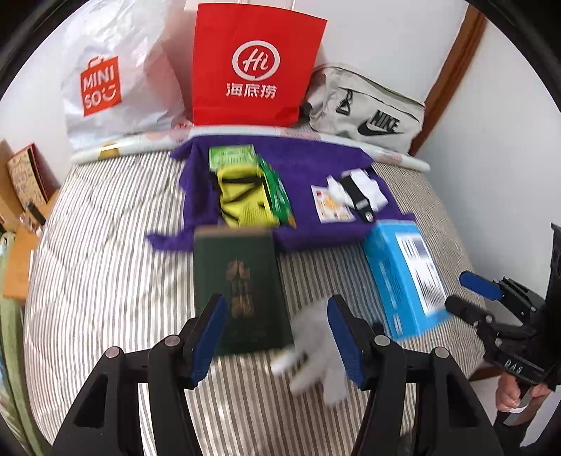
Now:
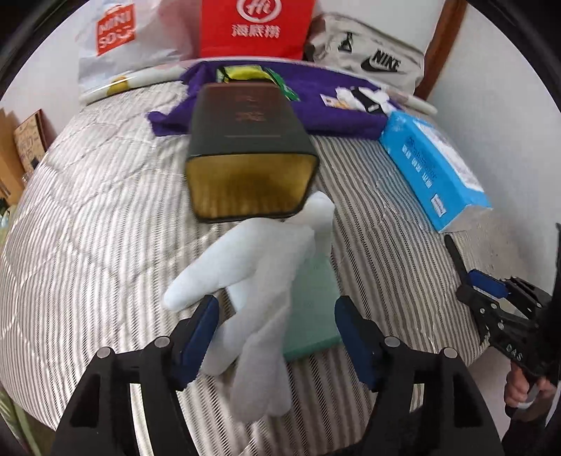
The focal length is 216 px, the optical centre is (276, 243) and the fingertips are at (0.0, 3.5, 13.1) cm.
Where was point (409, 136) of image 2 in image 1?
[387, 257]
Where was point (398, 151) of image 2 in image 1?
[375, 264]
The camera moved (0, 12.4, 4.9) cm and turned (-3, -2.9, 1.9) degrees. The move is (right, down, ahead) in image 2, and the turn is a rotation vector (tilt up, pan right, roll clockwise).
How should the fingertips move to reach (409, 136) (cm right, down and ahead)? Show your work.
Same point in image 1: (387, 257)
Lens distortion: too large to triangulate
Depth ≈ 19.3 cm
Right of the camera ≈ 15.3 cm
Down from the camera ≈ -12.3 cm
From the fingertips = (right, down, depth) - fingertips = (15.3, -12.3, 19.3) - (0.0, 3.5, 13.1) = (15.3, -15.8, 6.2) cm
Is that point where the fingertips would close? no
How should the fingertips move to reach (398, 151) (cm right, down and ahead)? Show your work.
Same point in image 1: (375, 264)
Lens distortion: too large to triangulate
Depth ≈ 22.0 cm
Right of the camera ≈ 15.1 cm
Down from the camera ≈ -11.4 cm
From the fingertips = (right, down, depth) - fingertips = (15.1, -11.4, 22.0) - (0.0, 3.5, 13.1) = (15.1, -14.9, 8.9) cm
Is that point where the fingertips would close? no
